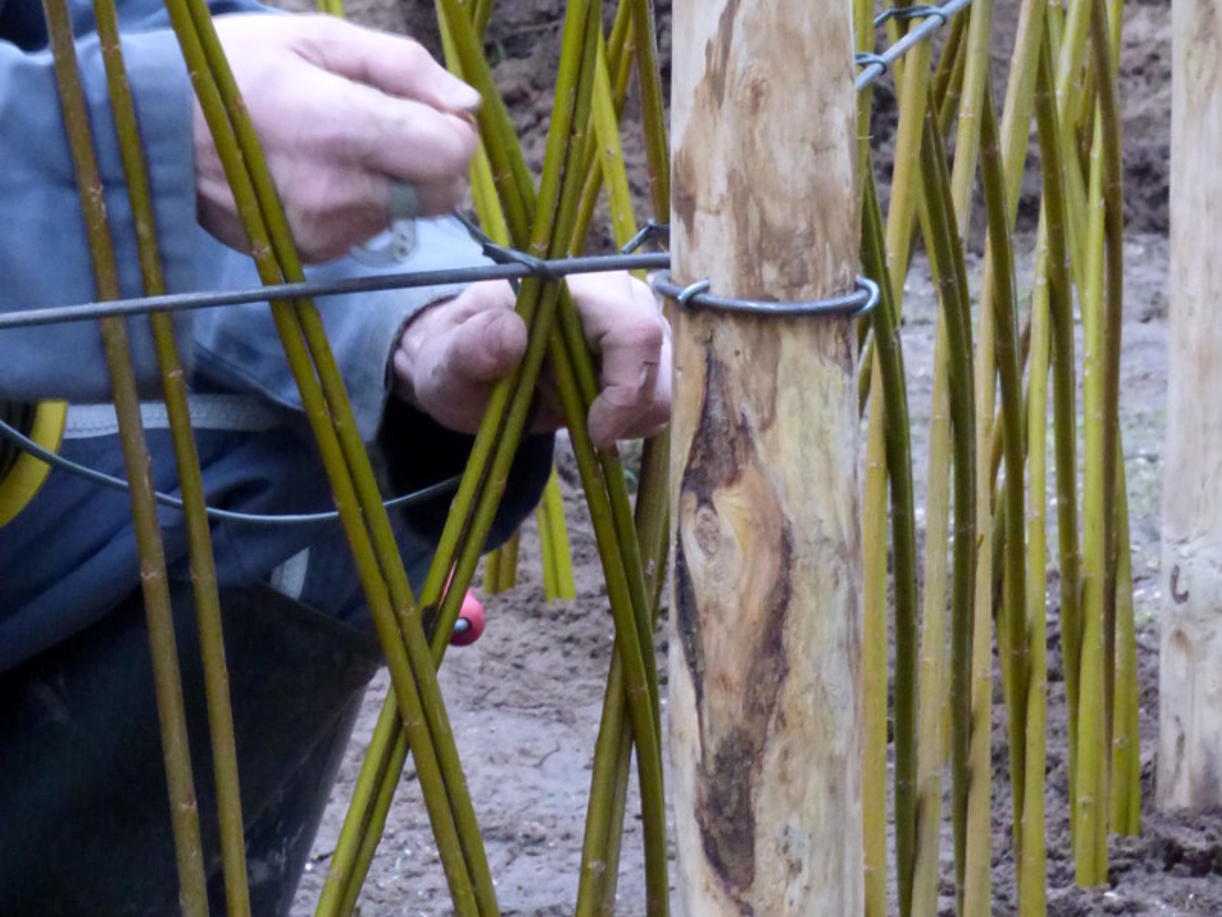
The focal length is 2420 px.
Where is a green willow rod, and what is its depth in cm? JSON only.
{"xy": [1060, 382], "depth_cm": 123.0}
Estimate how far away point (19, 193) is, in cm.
76.2
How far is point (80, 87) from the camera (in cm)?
76.1
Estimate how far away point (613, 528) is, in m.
0.853
